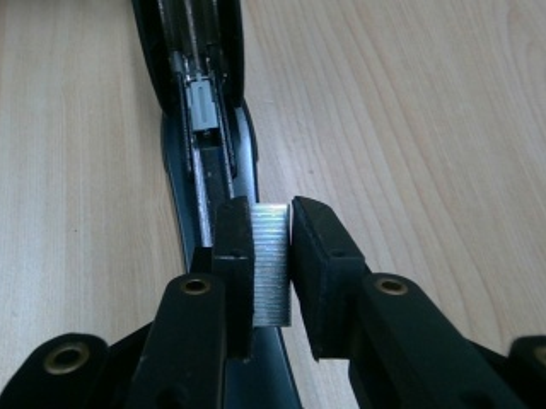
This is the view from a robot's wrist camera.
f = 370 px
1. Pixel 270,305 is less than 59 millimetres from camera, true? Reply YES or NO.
NO
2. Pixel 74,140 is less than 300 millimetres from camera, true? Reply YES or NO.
YES
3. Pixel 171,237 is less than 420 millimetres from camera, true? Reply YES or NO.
YES
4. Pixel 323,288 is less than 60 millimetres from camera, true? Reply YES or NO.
NO
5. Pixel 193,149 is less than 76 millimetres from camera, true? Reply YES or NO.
NO
